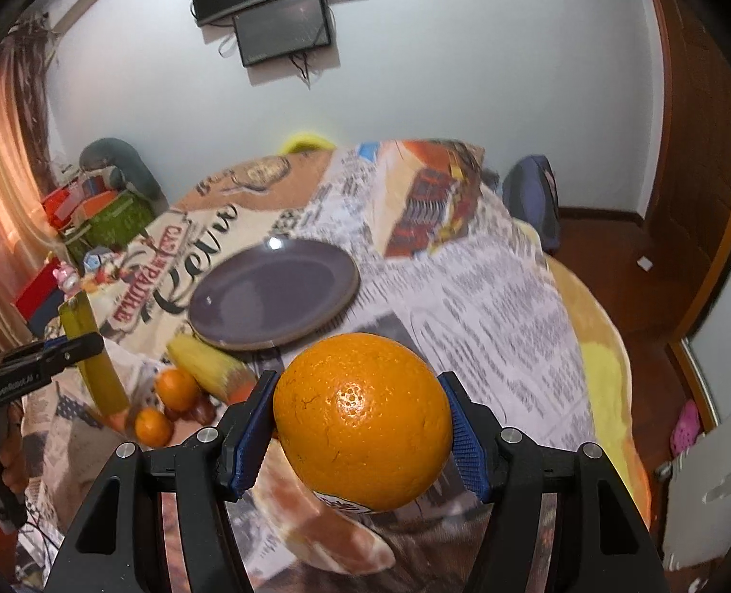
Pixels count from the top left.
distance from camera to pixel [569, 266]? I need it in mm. 1142
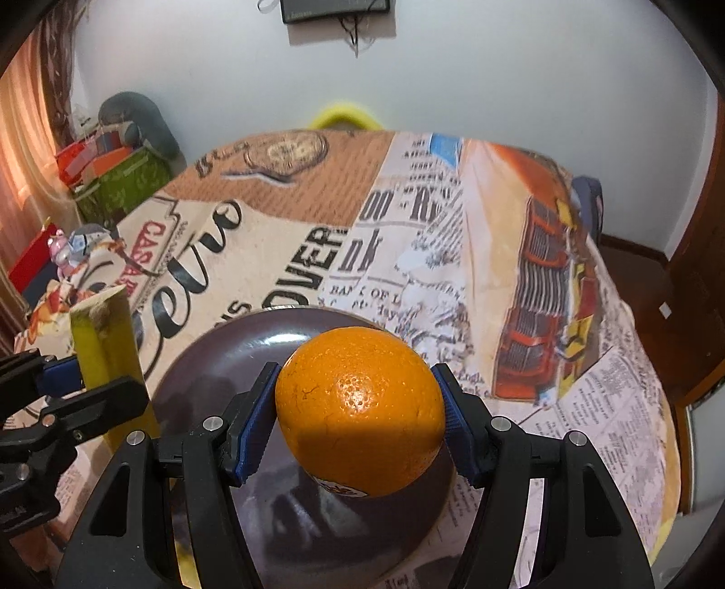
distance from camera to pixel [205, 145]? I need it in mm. 1106
